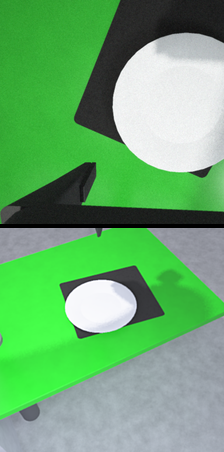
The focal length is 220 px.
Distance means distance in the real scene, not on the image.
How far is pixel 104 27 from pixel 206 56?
19.1 centimetres

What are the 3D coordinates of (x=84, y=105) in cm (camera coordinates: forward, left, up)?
(43.4, 5.3, 1.2)

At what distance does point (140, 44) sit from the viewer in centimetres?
39.1

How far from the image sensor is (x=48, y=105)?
0.447m

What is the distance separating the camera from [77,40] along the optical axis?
40.9 centimetres

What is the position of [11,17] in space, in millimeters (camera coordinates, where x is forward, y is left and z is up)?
(420, 180, 171)

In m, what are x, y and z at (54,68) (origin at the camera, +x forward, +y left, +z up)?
(0.428, 0.107, 0.082)

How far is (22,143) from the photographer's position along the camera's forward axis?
18.68 inches

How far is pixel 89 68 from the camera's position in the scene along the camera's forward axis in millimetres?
417

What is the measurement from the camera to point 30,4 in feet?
1.342

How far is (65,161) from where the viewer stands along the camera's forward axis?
469 millimetres

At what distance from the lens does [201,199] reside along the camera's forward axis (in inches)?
17.34

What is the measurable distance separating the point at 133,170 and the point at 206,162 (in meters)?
0.149

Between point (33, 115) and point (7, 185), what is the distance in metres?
0.173

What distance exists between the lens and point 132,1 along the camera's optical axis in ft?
1.238

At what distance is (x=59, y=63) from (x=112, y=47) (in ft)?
0.346
